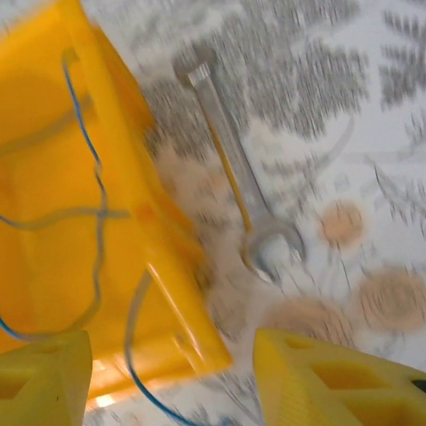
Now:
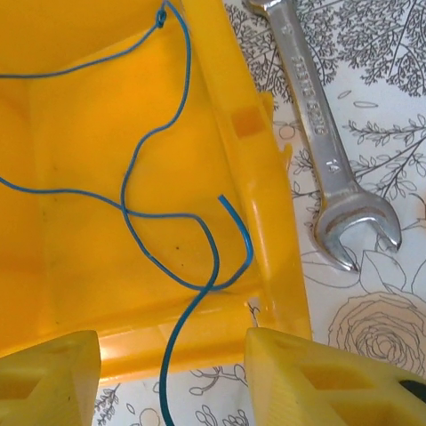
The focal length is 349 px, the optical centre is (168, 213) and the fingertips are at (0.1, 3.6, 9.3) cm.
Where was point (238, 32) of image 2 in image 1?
[174, 101]
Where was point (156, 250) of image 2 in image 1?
[112, 296]
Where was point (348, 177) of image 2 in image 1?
[261, 208]
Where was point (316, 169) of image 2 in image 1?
[240, 203]
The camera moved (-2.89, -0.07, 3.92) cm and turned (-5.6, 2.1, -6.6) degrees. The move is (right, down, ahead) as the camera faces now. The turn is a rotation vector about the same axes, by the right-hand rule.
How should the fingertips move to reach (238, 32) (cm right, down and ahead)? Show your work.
Match in image 1: (174, 101)
Lens distortion: small
Without the rotation = (174, 101) rotated by (5.6, -2.1, 6.6) degrees = (177, 63)
Disparity in x = 177 - 238 = -61 px
Pixels from centre = 177 - 168 = 9 px
Depth = (focal length · move right - pixels from centre · move ahead) / disparity = (349 · (-2.89) - 9 · 3.92) / (-61) = (-1008.61 - 35.28) / (-61) = -1043.89 / (-61) = 17.1 cm
Right of the camera = (x - centre x) · depth / focal length = (238 - 168) · 17.1 / 349 = 3.4 cm
Down from the camera = (y - centre y) · depth / focal length = (32 - 213) · 17.1 / 349 = -8.9 cm
Offset = (right, down, depth) - fingertips = (3.4, -8.9, 17.1) - (0.1, 3.6, 9.3) = (3.3, -12.5, 7.8) cm
Between the fingers? no
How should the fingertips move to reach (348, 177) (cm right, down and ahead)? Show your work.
Match in image 1: (261, 208)
Lens distortion: small
Without the rotation = (261, 208) rotated by (5.6, -2.1, 6.6) degrees = (250, 184)
Disparity in x = 250 - 348 = -98 px
Pixels from centre = 250 - 168 = 82 px
Depth = (focal length · move right - pixels from centre · move ahead) / disparity = (349 · (-2.89) - 82 · 3.92) / (-98) = (-1008.61 - 321.44) / (-98) = -1330.05 / (-98) = 13.6 cm
Right of the camera = (x - centre x) · depth / focal length = (348 - 168) · 13.6 / 349 = 7.0 cm
Down from the camera = (y - centre y) · depth / focal length = (177 - 213) · 13.6 / 349 = -1.4 cm
Offset = (right, down, depth) - fingertips = (7.0, -1.4, 13.6) - (0.1, 3.6, 9.3) = (6.9, -5.0, 4.3) cm
Between the fingers? no
